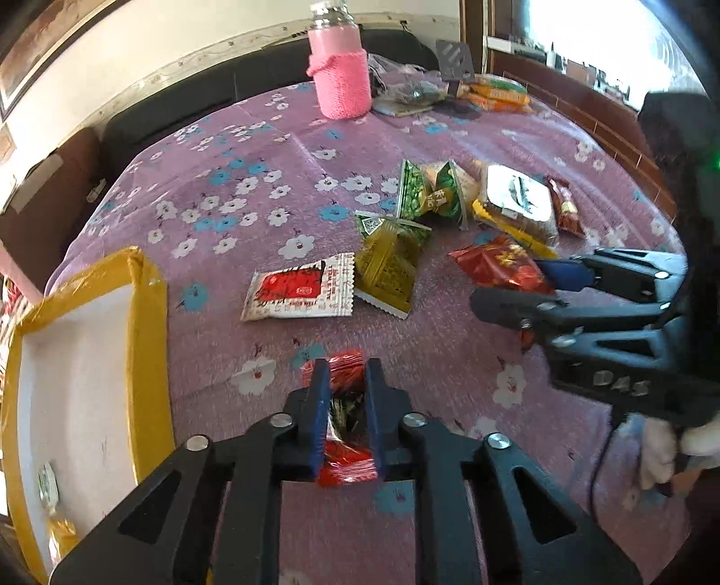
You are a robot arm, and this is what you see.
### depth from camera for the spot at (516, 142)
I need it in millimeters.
269 millimeters

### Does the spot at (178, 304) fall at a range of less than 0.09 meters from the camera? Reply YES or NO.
NO

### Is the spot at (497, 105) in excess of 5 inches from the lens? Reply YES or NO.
YES

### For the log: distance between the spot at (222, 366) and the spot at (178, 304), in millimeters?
70 millimeters

